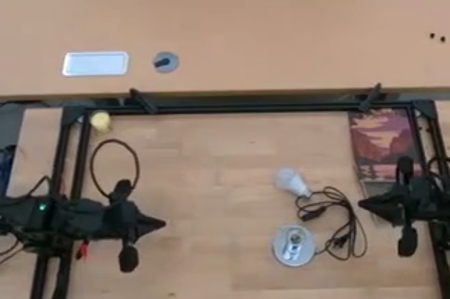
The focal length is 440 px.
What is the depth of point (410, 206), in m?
0.831
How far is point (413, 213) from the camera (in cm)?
81.0
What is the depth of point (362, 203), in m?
0.847
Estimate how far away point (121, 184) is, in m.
0.930
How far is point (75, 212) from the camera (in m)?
0.787
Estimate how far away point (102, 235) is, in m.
0.878
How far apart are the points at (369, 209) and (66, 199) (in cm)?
57.6
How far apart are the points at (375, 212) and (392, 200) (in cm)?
3.9
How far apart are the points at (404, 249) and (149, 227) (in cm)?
50.4
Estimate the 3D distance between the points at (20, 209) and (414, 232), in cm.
71.4
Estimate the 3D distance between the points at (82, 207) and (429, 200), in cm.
60.4
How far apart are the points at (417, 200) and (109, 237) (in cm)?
58.7
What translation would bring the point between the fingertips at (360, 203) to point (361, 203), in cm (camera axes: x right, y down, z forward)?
0.1, -0.1, -0.7
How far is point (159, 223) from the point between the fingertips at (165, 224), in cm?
1.6
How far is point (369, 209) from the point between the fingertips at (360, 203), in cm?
2.1
